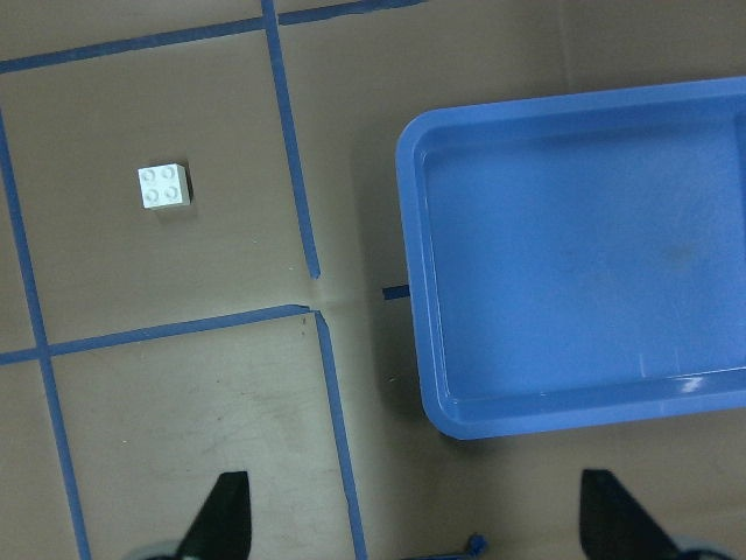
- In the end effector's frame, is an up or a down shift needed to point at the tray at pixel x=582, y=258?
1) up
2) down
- 1
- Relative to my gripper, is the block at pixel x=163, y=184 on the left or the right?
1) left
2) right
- 1
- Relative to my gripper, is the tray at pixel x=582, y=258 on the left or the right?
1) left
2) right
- 2
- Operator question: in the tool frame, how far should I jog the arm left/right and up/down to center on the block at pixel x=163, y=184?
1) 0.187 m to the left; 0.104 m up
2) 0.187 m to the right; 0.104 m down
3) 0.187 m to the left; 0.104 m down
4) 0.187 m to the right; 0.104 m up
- 1
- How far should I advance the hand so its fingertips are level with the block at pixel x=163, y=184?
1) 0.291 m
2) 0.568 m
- 1
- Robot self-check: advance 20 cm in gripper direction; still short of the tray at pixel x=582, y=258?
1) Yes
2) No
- 1
